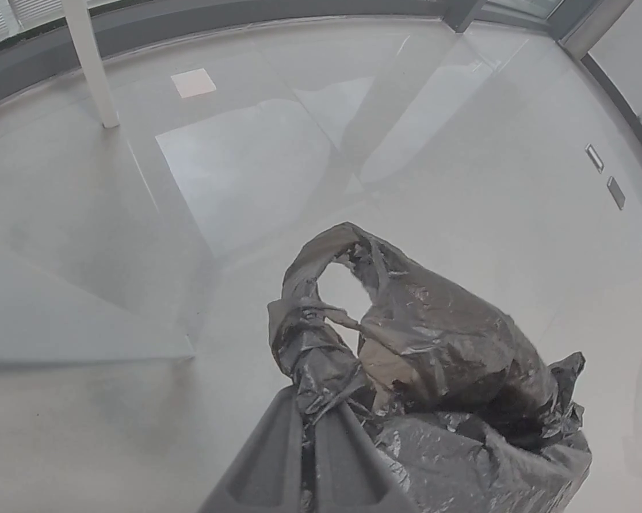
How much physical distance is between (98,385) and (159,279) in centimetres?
14.6

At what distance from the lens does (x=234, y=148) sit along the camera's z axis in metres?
0.427

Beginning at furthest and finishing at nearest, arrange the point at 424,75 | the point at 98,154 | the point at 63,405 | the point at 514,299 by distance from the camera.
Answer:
the point at 424,75, the point at 514,299, the point at 98,154, the point at 63,405

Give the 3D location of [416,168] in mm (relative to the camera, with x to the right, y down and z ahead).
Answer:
(173, -157, 513)

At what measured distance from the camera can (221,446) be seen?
29.4cm

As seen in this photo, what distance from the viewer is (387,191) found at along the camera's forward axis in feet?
1.561

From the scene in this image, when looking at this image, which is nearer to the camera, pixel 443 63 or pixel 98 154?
pixel 98 154

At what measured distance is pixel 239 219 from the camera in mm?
391

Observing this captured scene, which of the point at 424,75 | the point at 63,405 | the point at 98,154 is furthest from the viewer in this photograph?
the point at 424,75

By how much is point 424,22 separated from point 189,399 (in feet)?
3.794

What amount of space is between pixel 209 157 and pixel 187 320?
237 millimetres

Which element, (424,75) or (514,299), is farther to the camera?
(424,75)

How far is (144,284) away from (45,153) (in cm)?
28.8

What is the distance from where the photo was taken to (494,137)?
0.637 metres

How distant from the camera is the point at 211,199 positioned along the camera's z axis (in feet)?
1.279

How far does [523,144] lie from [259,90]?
0.684 meters

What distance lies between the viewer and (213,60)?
1.574ft

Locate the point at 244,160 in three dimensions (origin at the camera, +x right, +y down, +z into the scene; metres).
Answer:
(-0.115, -0.144, 0.424)

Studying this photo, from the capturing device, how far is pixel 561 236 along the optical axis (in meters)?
0.597

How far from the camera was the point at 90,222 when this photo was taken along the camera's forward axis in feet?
1.083

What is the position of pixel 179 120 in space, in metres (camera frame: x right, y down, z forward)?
(-0.226, -0.217, 0.418)

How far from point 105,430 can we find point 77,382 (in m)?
0.063

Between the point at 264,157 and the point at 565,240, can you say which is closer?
the point at 264,157
